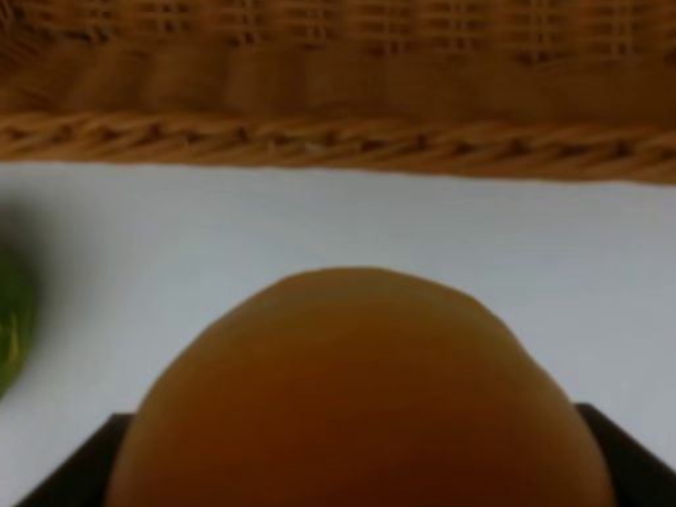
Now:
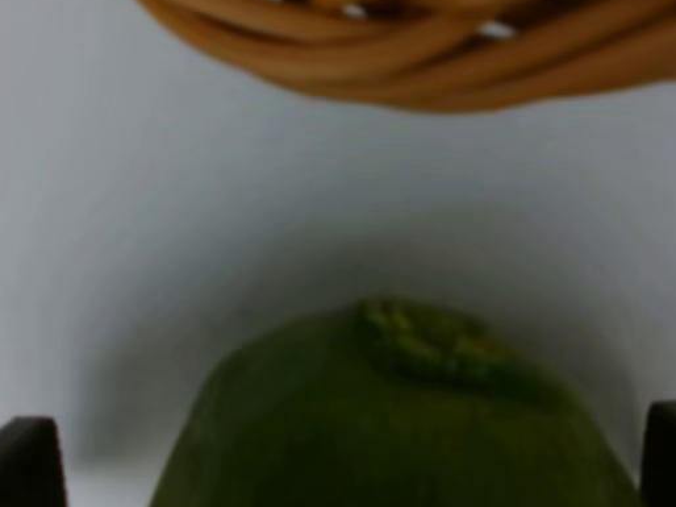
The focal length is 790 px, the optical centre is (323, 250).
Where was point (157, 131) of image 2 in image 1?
out of view
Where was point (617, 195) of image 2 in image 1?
[84, 178]
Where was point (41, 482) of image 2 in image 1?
on the gripper
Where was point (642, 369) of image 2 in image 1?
[83, 259]
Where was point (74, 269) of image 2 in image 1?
out of view
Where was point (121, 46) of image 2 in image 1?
out of view
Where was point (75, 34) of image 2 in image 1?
out of view
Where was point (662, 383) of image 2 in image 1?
[91, 267]
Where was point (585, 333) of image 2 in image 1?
[61, 237]
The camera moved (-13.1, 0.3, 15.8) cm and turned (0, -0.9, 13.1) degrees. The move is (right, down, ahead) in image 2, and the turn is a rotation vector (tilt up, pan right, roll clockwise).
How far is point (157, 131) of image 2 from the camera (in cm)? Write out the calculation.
Same point in image 1: out of view, so can't triangulate
Depth by eye ≈ 12.8 cm
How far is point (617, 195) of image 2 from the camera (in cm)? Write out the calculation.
Same point in image 1: (84, 178)
Lens distortion: small
Corrected for the turn = (84, 178) rotated by (0, 0.9, -13.1) degrees = (87, 233)
Shift in x = 87 - 617 = -530 px
Pixels from centre = 87 - 323 = -236 px
Depth = (focal length × move right - pixels from centre × move ahead) / shift = (790 × (-13.1) - (-236) × 15.8) / (-530) = (-10349 - (-3728.8)) / (-530) = -6620.2 / (-530) = 12.5 cm
